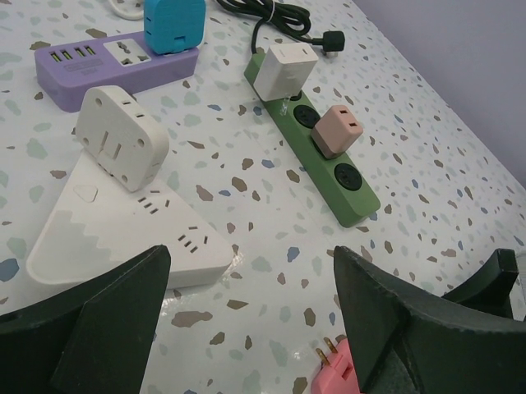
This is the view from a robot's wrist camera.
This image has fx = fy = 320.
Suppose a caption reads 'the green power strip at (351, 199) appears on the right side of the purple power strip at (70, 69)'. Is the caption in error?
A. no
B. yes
A.
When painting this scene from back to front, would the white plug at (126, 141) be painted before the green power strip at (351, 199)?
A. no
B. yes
A.
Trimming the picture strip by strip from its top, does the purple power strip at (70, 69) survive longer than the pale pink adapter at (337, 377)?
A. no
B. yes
A.
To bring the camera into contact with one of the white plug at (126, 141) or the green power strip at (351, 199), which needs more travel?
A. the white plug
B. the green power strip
B.
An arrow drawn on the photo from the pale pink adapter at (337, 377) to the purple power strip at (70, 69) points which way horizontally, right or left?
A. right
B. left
B.
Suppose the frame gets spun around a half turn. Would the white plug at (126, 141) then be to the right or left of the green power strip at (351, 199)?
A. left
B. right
B.
